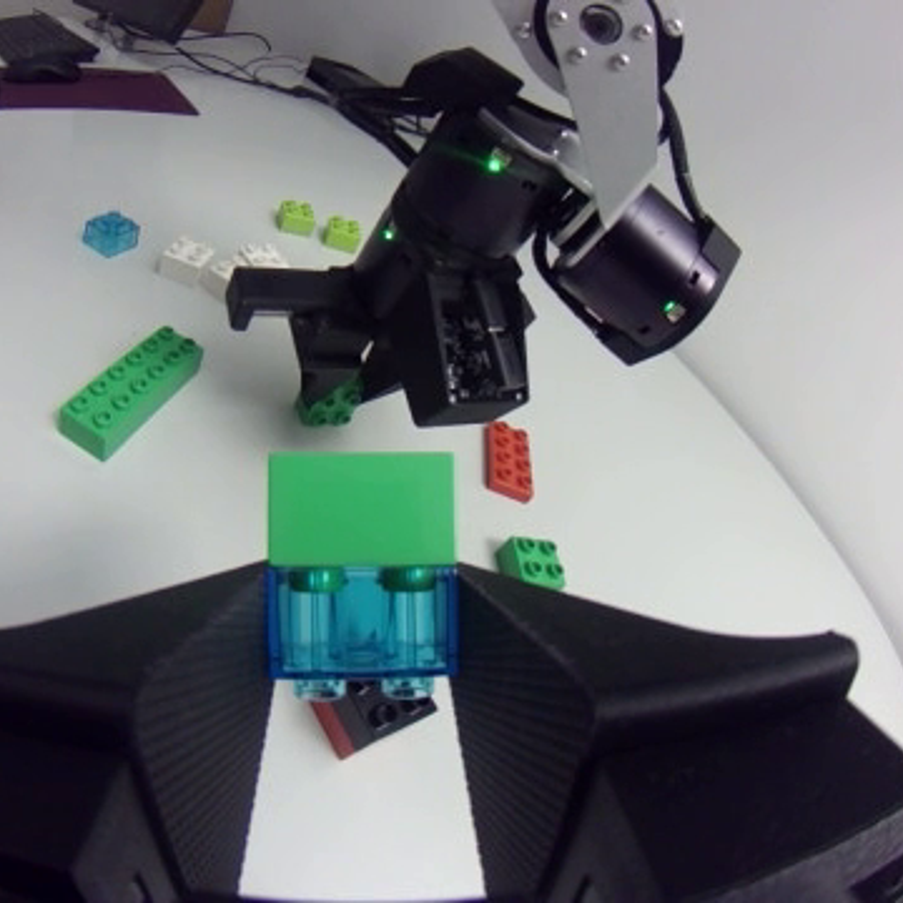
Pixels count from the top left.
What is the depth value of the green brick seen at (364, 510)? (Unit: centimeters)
9.6 cm from the camera.
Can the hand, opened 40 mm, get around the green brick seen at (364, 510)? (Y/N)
Y
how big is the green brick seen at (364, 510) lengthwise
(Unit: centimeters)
Around 3.2 cm, longest side.
